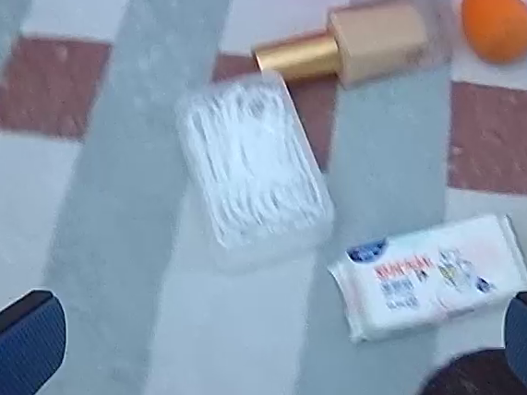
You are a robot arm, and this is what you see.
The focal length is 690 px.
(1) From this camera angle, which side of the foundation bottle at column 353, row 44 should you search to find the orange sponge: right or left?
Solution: Right.
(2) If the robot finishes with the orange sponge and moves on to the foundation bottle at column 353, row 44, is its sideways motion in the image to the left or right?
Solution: Left.
